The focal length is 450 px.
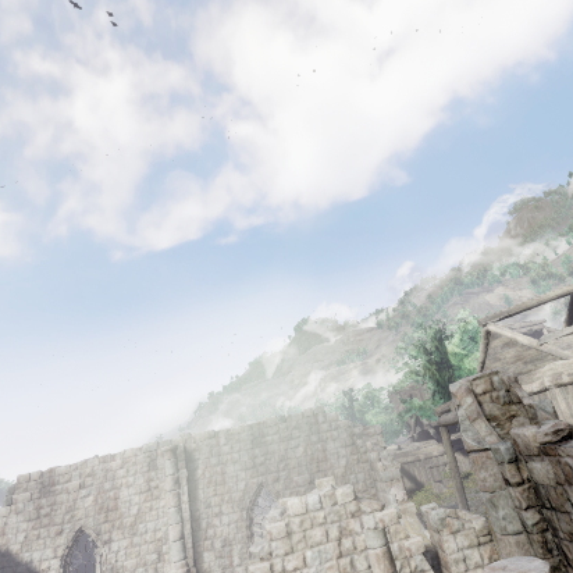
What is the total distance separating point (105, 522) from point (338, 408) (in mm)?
36074

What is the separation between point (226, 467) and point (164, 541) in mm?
3883

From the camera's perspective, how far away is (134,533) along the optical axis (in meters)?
21.5

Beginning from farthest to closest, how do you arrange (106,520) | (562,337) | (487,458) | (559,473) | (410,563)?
(106,520) > (562,337) > (410,563) > (487,458) > (559,473)

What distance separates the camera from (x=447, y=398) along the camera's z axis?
1210 inches

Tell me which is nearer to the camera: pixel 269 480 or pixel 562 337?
pixel 562 337

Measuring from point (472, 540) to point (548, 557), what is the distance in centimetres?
566

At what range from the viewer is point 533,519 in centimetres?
780

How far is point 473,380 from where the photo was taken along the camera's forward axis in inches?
378

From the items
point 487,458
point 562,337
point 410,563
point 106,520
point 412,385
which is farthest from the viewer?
point 412,385

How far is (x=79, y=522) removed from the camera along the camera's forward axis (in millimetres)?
21532

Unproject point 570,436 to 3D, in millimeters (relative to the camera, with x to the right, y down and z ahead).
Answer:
(4579, 2377, 7321)

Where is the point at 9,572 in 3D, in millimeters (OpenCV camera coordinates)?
(-12136, 12420, 20920)

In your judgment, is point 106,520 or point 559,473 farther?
point 106,520

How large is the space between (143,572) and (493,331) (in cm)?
1884

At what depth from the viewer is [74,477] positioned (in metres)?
22.1

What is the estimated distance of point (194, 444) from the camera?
2268 centimetres

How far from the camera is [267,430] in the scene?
23.0m

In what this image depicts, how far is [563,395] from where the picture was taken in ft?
55.2

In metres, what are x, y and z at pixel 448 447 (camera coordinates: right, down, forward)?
(8.19, 8.01, 23.10)

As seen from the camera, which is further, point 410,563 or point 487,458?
point 410,563

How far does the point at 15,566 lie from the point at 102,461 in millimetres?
5181

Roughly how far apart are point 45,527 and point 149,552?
16.1 feet
